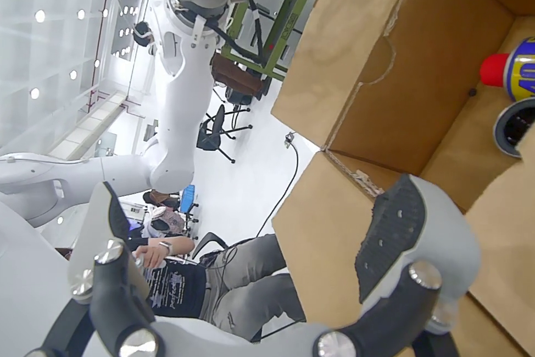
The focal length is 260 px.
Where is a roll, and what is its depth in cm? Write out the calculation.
Position in the image: (516, 126)
Edges: (502, 151), (528, 99)
Size in pixels = √((528 − 502)² + (151 − 99)²) = 58 px
Real size ≈ 4.6 cm
Depth = focal length × real size ÷ size in pixels = 260 × 4.6 ÷ 58 = 20.6 cm
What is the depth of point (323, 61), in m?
0.344
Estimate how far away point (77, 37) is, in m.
5.204
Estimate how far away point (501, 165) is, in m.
0.262
